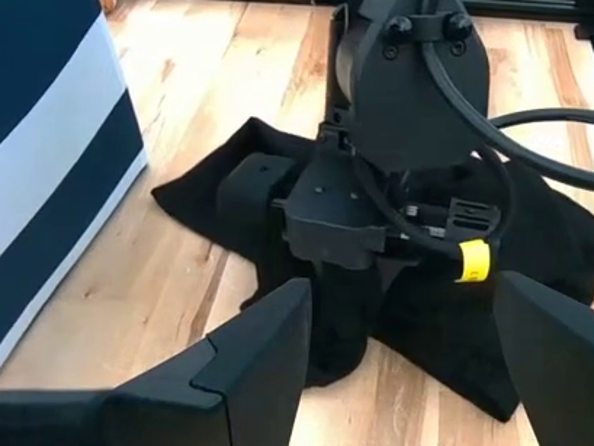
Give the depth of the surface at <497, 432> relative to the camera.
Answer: 30.0 cm
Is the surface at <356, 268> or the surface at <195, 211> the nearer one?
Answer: The surface at <356, 268>
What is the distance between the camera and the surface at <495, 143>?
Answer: 18.4 cm
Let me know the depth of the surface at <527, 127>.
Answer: 46.8 cm
